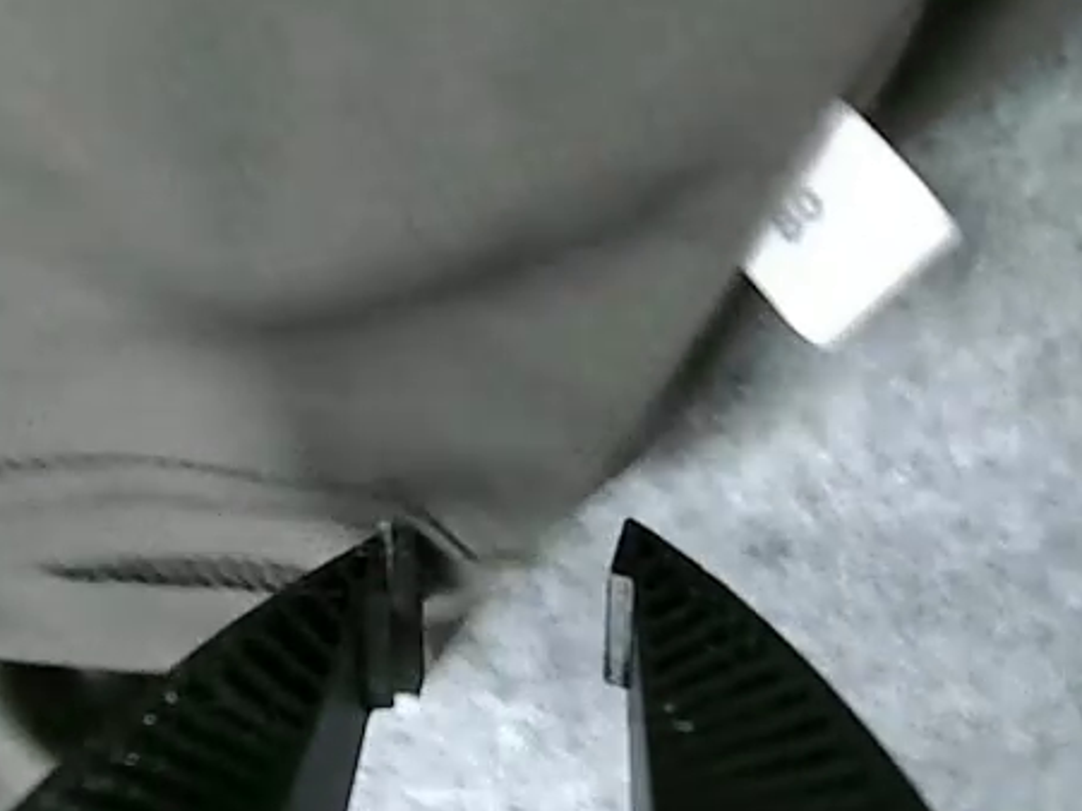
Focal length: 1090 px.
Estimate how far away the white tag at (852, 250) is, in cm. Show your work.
Real span ≈ 1.6 cm
Endpoints: (795, 186), (891, 293)
Apparent span = √((891 − 795)² + (293 − 186)²) = 144 px
Distance from the camera = focal length × real span ÷ apparent span = 1090 × 1.6 ÷ 144 = 12.1 cm
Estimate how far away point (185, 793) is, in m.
0.088
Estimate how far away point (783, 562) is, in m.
0.140
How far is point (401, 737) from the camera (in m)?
0.157
